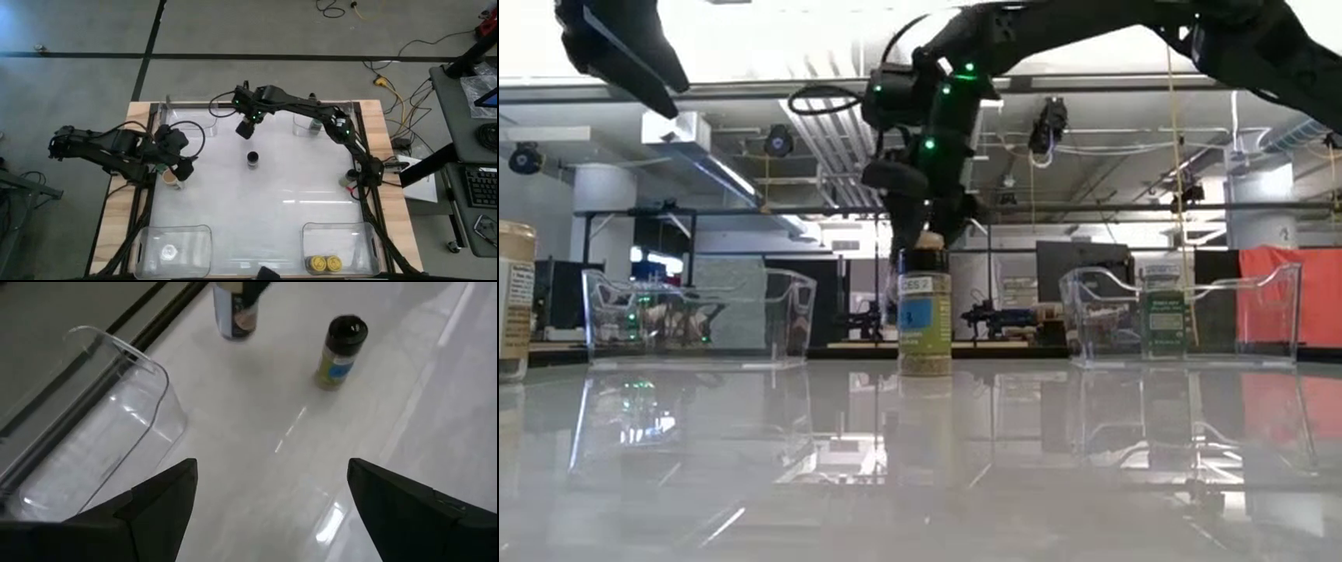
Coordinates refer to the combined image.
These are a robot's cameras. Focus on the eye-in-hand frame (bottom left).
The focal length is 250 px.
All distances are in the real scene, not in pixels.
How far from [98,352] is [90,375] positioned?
0.04 metres

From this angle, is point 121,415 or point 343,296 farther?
point 343,296

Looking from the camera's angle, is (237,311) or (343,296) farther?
(343,296)

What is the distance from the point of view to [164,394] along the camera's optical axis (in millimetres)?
396

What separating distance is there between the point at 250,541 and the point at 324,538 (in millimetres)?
90

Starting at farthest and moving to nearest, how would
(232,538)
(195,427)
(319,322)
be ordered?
(319,322) → (195,427) → (232,538)

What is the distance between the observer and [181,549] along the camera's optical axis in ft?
1.03

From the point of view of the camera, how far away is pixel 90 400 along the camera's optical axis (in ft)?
1.29

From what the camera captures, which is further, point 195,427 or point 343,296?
point 343,296

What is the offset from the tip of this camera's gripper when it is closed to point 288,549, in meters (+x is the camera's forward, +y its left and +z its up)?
(0.194, -0.036, -0.132)

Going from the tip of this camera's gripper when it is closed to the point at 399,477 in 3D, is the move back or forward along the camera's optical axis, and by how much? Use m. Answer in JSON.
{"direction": "back", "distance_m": 0.024}

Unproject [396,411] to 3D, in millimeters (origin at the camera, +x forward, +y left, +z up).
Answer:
(357, -209, 18)

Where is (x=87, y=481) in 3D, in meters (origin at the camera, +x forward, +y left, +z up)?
(0.355, 0.232, -0.081)

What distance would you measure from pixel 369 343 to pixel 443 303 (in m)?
0.16

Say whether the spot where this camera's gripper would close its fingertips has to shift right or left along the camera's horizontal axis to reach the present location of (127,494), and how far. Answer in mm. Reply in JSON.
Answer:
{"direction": "left", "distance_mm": 45}

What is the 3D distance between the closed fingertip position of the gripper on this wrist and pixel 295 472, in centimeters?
23.7

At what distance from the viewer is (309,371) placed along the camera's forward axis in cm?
39.3

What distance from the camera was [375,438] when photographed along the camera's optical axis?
345 millimetres

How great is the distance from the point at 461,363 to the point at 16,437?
687 millimetres

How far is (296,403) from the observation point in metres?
0.38

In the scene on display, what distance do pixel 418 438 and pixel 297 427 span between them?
6.42 inches

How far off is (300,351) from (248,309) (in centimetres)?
12.7

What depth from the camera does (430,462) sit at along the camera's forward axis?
327 millimetres

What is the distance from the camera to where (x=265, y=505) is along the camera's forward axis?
0.32m

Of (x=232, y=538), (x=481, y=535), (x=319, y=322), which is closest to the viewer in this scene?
(x=481, y=535)

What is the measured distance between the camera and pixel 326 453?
34.2 centimetres

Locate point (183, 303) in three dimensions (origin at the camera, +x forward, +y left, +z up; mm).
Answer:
(460, 123, 221)
